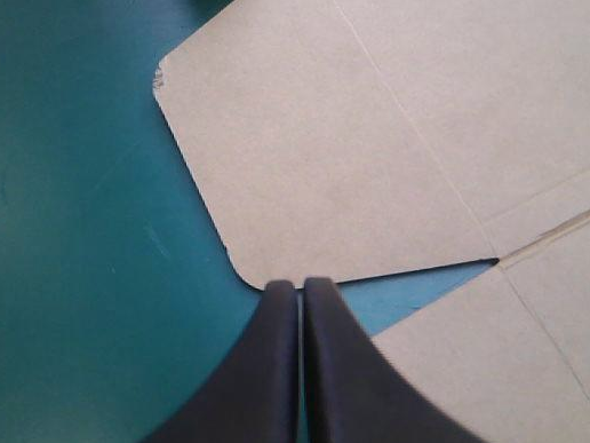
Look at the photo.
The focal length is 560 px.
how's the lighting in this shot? it's fairly soft, with the teal surface looking darker toward the left and no harsh glare.
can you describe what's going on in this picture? a piece of plain tan cardboard with creases and flaps, maybe an opened or flattened box, is lying on a dark teal surface. two dark gripper fingers come up from the bottom edge, close together, near a gap between the flaps.
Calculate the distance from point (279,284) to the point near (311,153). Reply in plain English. They're about 14.2 centimetres apart.
